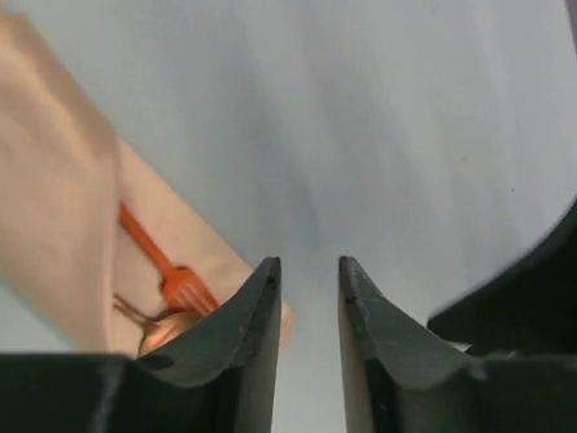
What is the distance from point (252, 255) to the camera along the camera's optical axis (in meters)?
0.333

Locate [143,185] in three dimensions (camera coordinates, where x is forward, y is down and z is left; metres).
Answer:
(0.275, -0.017, 0.078)

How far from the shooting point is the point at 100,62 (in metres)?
0.281

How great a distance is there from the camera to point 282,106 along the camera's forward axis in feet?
1.145

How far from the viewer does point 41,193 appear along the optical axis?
0.795 feet

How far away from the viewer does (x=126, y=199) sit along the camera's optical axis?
0.268 m

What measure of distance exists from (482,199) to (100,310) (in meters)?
0.365

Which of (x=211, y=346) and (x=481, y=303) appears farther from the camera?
(x=481, y=303)

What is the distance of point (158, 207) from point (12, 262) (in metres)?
0.075

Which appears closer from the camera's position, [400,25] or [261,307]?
[261,307]

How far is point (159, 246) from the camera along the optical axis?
282 mm

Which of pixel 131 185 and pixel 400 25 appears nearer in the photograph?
pixel 131 185

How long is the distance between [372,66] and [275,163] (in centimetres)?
12.5

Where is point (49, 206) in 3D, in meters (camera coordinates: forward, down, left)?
(0.245, -0.005, 0.114)

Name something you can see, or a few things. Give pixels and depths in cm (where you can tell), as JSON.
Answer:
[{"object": "brownish spoon", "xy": [163, 332]}, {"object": "orange fork", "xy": [165, 267], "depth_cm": 28.4}, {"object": "narrow case", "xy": [14, 180], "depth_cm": 23.6}]

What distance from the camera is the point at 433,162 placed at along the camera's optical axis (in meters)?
0.439

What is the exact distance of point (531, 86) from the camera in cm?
53.5

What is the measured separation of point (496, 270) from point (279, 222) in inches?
10.33
